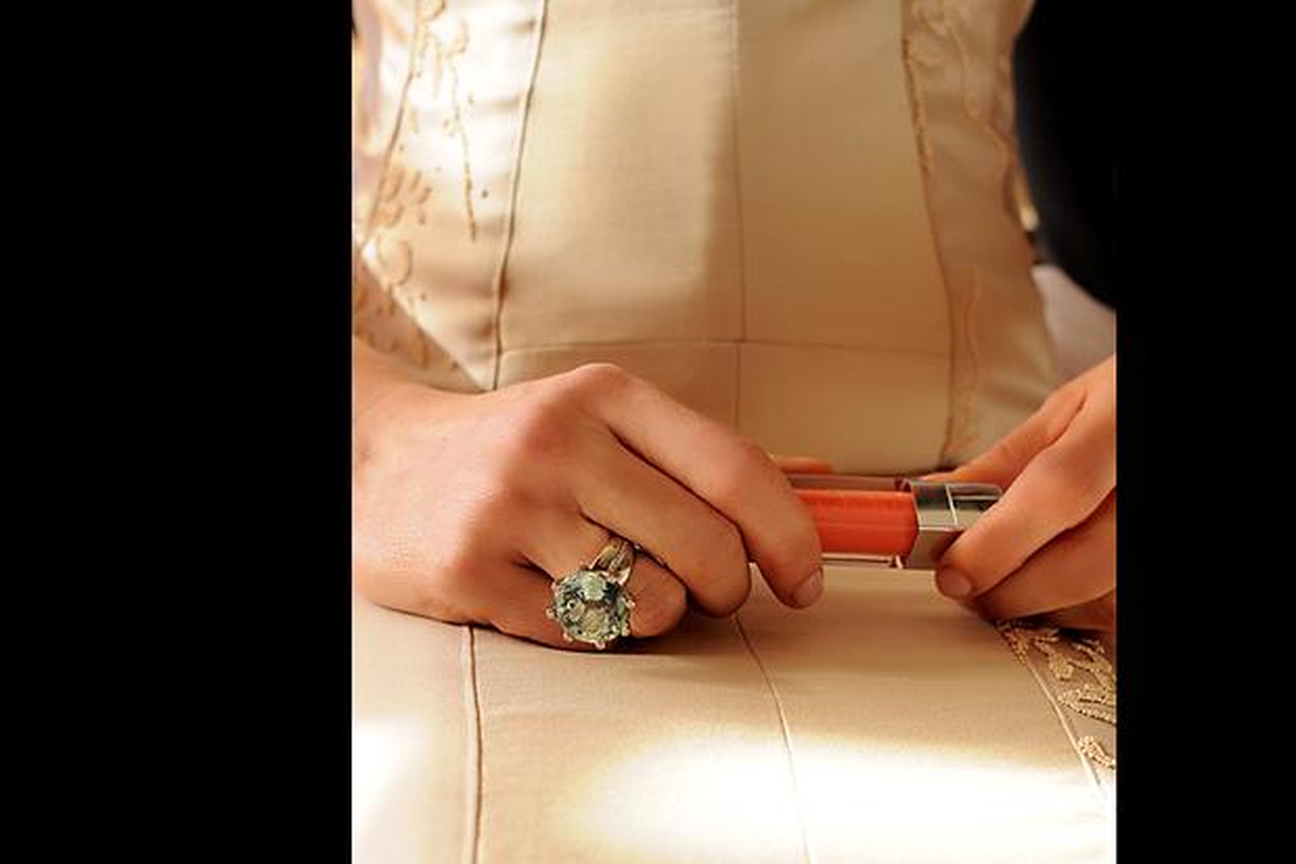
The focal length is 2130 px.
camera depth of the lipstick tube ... 0.553 m
